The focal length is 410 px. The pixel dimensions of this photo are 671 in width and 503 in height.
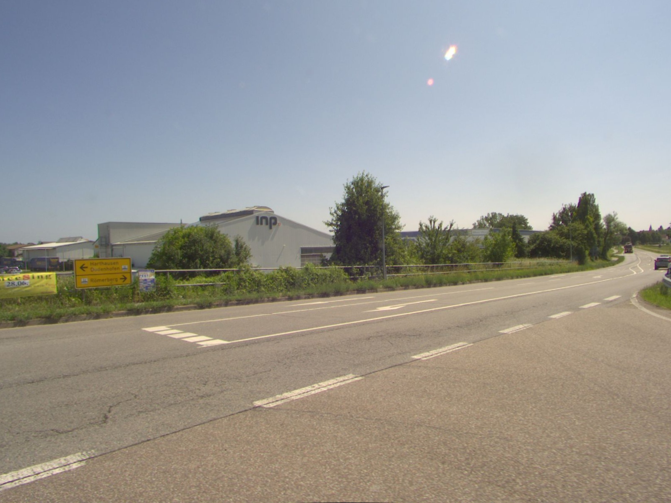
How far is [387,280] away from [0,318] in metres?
19.9

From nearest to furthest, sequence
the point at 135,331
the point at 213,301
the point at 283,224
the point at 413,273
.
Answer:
the point at 135,331 → the point at 213,301 → the point at 413,273 → the point at 283,224

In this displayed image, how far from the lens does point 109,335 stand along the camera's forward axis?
8897 millimetres

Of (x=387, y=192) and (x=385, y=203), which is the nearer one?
(x=387, y=192)

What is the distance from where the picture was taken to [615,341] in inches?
294

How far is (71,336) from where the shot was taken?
881cm

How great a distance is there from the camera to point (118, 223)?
205ft

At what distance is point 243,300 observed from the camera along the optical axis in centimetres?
1578

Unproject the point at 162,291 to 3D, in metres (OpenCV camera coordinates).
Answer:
(-6.84, 1.51, 16.48)

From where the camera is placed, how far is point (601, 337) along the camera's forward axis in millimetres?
7890

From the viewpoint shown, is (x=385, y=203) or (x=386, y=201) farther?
(x=385, y=203)

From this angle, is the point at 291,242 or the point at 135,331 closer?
the point at 135,331

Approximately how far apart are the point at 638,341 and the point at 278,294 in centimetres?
1280

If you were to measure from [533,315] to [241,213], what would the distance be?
53946 millimetres

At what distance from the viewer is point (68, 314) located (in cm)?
1186

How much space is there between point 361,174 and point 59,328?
2046 centimetres

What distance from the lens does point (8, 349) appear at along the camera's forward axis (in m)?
7.51

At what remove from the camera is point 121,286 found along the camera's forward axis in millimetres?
15927

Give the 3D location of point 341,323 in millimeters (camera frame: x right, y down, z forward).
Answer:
(159, 1694, 10068)

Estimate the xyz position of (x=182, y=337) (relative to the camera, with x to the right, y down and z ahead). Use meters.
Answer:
(-3.14, 1.68, 8.48)

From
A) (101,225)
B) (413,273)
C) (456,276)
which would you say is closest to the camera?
(413,273)

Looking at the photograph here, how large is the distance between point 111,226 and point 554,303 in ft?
207

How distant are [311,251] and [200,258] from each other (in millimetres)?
36077
